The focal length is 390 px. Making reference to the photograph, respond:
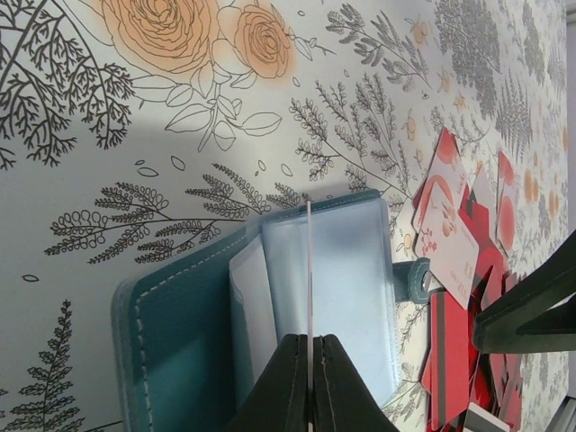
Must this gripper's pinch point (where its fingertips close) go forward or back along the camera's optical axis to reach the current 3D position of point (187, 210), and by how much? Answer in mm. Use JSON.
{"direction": "forward", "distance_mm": 27}

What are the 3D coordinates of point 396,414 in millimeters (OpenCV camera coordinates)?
(61, 111, 215)

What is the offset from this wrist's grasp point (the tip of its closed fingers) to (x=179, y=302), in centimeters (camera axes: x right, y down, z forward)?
(-3.6, -1.0, 1.4)

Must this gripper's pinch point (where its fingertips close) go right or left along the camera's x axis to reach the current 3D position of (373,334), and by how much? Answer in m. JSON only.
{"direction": "right", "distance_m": 0.032}

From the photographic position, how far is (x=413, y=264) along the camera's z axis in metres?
0.20

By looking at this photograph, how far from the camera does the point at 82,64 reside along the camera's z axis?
101 millimetres

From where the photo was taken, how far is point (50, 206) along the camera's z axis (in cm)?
9.5

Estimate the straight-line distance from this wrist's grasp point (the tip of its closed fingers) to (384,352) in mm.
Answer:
96

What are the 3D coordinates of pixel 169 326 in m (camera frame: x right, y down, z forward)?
(-0.032, 0.030, 0.106)

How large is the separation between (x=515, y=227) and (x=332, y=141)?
1.029 feet

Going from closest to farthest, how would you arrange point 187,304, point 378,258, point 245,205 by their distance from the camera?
1. point 187,304
2. point 245,205
3. point 378,258

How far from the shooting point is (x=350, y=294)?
16.1 cm

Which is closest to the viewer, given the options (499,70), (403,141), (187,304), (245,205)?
(187,304)

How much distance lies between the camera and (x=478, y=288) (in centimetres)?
29.5

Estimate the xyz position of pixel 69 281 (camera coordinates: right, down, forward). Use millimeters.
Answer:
(-54, 16, 98)

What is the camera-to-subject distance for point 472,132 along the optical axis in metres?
0.31

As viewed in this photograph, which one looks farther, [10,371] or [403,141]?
[403,141]

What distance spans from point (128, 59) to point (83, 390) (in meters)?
0.09

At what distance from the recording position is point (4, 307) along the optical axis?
89 millimetres

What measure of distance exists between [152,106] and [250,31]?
0.169 ft

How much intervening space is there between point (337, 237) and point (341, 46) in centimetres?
9.2

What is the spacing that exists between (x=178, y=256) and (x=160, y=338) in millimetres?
25

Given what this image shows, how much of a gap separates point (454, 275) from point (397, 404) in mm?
98

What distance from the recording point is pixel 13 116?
0.296 feet

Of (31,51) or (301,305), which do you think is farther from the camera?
(301,305)

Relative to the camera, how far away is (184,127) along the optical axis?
122mm

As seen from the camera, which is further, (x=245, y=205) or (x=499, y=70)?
(x=499, y=70)
